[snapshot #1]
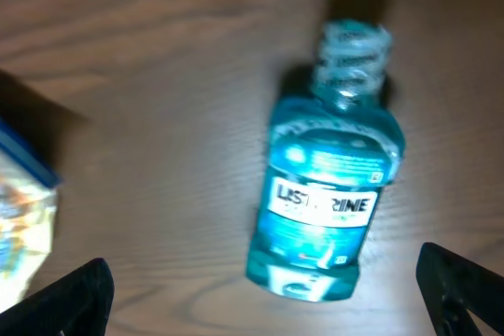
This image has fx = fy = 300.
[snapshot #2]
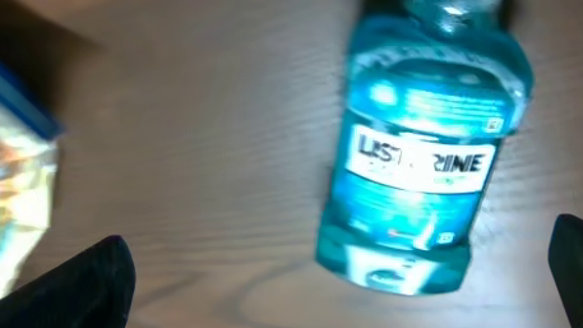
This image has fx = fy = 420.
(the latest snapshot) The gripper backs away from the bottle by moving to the left.
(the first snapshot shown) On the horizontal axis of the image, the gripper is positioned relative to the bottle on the left.
